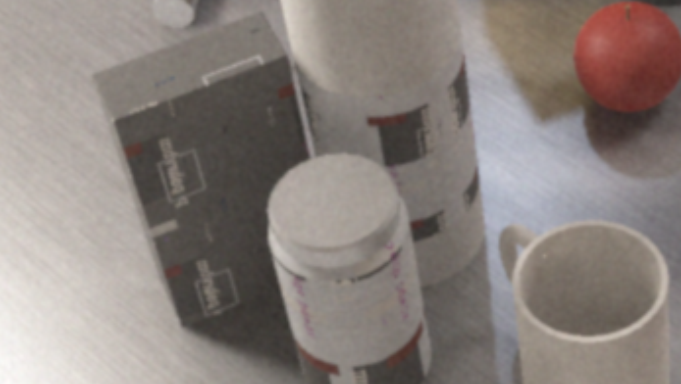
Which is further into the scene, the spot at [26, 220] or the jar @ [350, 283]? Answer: spot at [26, 220]
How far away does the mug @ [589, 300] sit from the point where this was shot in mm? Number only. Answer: 996
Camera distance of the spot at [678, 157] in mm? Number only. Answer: 1087
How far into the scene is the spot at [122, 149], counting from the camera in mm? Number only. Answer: 945
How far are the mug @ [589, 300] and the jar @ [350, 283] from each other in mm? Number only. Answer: 155
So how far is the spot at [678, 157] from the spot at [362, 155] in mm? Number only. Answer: 220
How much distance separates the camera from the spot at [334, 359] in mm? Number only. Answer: 959
